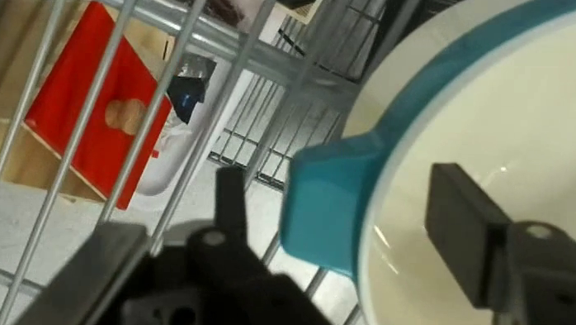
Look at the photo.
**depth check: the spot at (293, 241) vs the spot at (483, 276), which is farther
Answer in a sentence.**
Comparing the spot at (483, 276) and the spot at (293, 241), the more distant object is the spot at (293, 241).

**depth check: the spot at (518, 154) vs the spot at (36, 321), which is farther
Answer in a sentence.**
Comparing the spot at (36, 321) and the spot at (518, 154), the more distant object is the spot at (518, 154).

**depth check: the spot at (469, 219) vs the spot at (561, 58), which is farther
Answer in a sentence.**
Comparing the spot at (561, 58) and the spot at (469, 219), the more distant object is the spot at (561, 58).

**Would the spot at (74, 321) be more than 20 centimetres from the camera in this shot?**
No

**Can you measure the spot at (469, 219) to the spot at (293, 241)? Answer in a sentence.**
From the spot at (469, 219) to the spot at (293, 241) it is 4.6 centimetres.

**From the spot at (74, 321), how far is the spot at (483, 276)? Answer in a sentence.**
The spot at (74, 321) and the spot at (483, 276) are 8.9 centimetres apart.

